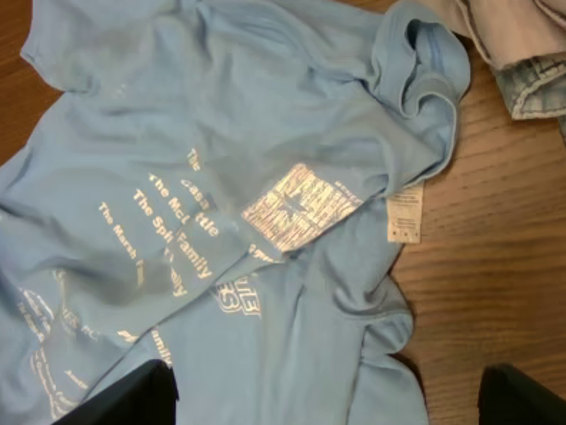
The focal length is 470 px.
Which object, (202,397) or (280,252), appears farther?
(202,397)

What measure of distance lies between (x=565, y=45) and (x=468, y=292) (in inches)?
5.92

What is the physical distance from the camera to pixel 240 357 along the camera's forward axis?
0.333m

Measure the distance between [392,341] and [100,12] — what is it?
331 mm

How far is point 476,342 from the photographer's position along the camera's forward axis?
0.905ft

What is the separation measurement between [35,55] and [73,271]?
0.180 meters

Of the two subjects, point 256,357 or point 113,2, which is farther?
point 113,2

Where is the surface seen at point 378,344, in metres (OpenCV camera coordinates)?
(0.062, 0.086, 0.297)

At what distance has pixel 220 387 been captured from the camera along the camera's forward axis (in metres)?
0.339

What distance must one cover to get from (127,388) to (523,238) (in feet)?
0.831

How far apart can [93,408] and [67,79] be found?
371 millimetres

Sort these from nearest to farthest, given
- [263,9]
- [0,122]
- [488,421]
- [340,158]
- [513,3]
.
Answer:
[488,421], [513,3], [340,158], [263,9], [0,122]

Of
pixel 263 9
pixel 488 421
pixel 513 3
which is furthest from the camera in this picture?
pixel 263 9

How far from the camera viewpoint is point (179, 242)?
13.82 inches

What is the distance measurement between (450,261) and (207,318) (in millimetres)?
176

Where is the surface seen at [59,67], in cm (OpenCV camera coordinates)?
(-17.9, -11.6, 39.0)

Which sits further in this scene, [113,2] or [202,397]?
[113,2]

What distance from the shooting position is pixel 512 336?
0.268 metres

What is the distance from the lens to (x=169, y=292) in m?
0.354

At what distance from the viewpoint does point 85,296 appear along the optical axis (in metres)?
0.382

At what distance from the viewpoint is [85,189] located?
38.1cm

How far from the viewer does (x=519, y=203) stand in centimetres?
26.7

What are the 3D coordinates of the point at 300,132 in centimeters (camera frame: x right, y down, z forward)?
(1.3, -5.4, 31.4)
